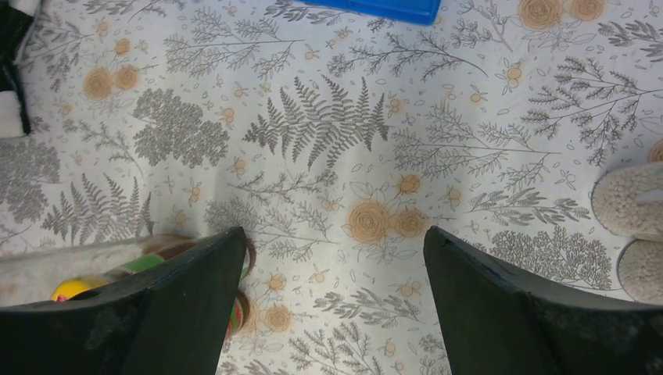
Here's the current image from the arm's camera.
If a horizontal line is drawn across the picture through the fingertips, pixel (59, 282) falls below it.
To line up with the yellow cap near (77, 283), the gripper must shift left.
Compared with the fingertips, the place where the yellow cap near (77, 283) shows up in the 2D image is lower.
